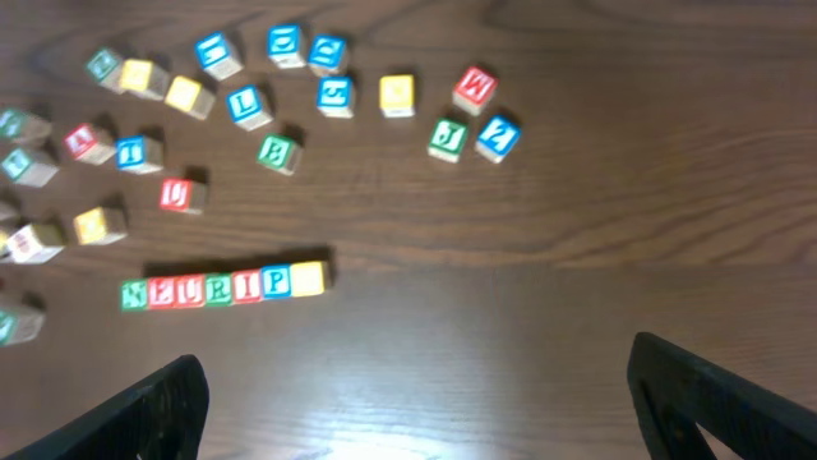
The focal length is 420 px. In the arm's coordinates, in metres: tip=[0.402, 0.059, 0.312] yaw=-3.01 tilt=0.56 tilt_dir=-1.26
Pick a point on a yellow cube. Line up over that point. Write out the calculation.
Yellow cube: pixel (308, 272)
Spot straight below the gripper: (441, 301)
Error right in the image ≈ -0.125 m
Error up in the image ≈ 0.028 m
Image right, in the arm's axes = (cos(yaw), sin(yaw)) = (cos(-3.01), sin(-3.01)) = (-0.991, -0.131)
Image up, in the arm's axes = (-sin(yaw), cos(yaw)) = (0.131, -0.991)
Move = error right × image right + error up × image up = -0.125 × (-0.991, -0.131) + 0.028 × (0.131, -0.991) = (0.128, -0.011) m
Target = tip + move = (0.402, 0.059) + (0.128, -0.011) = (0.530, 0.048) m
Length of the move = √(0.128² + (-0.011)²) = 0.128 m
Lined up already (within 0.02 m)? 0.128 ≥ 0.02, so no
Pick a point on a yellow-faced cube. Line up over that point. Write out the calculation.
Yellow-faced cube: pixel (396, 83)
Spot straight below the gripper: (441, 301)
Error right in the image ≈ -0.040 m
Error up in the image ≈ 0.209 m
Image right, in the arm's axes = (cos(yaw), sin(yaw)) = (cos(-3.01), sin(-3.01)) = (-0.991, -0.131)
Image up, in the arm's axes = (-sin(yaw), cos(yaw)) = (0.131, -0.991)
Move = error right × image right + error up × image up = -0.040 × (-0.991, -0.131) + 0.209 × (0.131, -0.991) = (0.067, -0.202) m
Target = tip + move = (0.402, 0.059) + (0.067, -0.202) = (0.469, -0.143) m
Length of the move = √(0.067² + (-0.202)²) = 0.213 m
Lined up already (within 0.02 m)? 0.213 ≥ 0.02, so no
